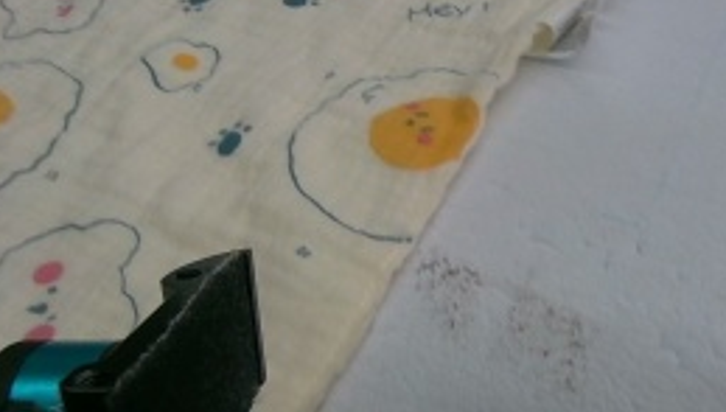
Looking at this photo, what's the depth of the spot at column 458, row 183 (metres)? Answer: Roughly 0.18 m.
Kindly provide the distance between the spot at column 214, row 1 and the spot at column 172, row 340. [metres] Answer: Roughly 0.23 m.
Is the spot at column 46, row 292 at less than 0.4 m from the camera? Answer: Yep.
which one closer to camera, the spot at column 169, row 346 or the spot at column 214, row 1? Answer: The spot at column 169, row 346.
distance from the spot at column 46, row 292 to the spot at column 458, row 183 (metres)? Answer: Roughly 0.12 m.
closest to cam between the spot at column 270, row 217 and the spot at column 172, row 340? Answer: The spot at column 172, row 340.
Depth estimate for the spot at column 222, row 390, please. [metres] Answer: Roughly 0.09 m.
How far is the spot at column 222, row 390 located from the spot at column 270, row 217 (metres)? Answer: Roughly 0.10 m.
